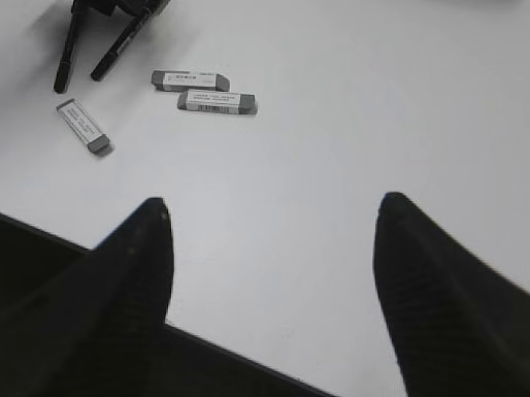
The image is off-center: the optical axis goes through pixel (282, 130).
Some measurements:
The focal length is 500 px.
What is the position of the white label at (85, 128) relative to the gripper's fingertip point, as x, y, z in millimeters with camera axes x forward, y left, z up? (263, 148, 27)
